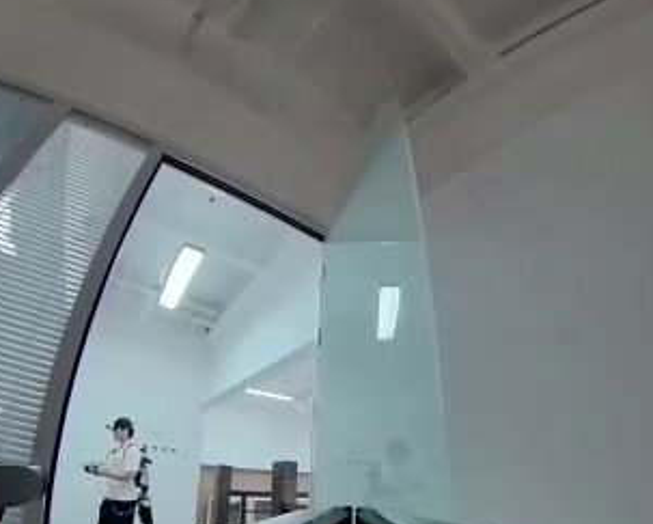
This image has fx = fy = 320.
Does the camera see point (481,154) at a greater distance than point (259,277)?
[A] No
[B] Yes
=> A
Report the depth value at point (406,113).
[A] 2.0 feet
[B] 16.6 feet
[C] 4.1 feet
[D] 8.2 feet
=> D
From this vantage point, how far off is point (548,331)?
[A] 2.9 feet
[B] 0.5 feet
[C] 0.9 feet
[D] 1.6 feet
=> A
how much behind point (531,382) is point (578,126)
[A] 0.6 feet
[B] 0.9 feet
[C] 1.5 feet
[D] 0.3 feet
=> B
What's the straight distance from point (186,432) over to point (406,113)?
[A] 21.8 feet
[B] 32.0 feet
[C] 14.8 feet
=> C
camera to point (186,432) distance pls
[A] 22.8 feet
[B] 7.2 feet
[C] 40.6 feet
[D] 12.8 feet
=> D
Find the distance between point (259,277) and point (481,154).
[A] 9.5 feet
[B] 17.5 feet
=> A
